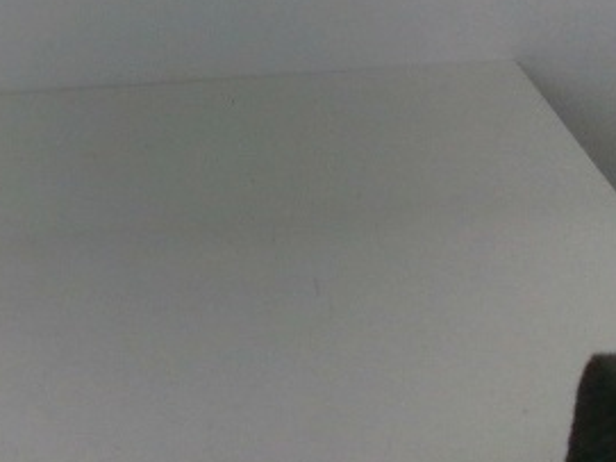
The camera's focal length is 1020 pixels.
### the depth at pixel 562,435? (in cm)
36.6 cm

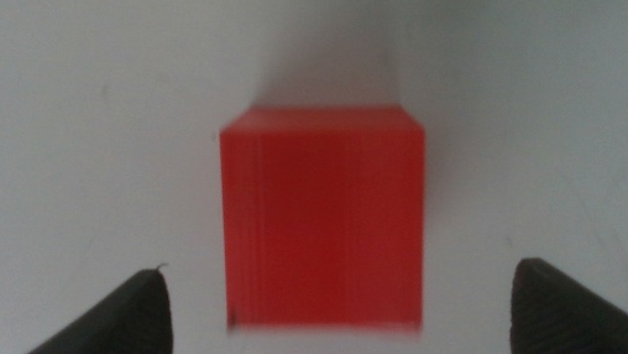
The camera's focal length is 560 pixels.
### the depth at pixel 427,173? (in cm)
17.7 cm

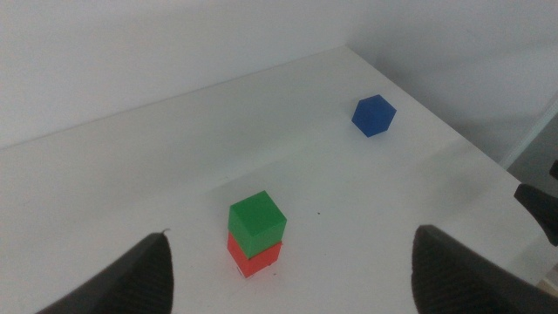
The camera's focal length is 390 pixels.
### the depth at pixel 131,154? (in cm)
62.0 cm

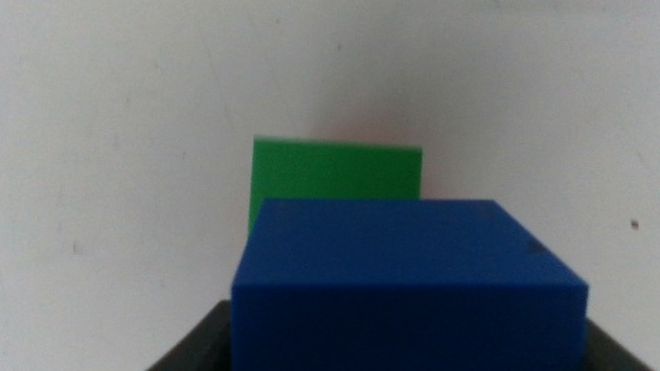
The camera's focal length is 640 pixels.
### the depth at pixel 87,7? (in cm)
28.5 cm

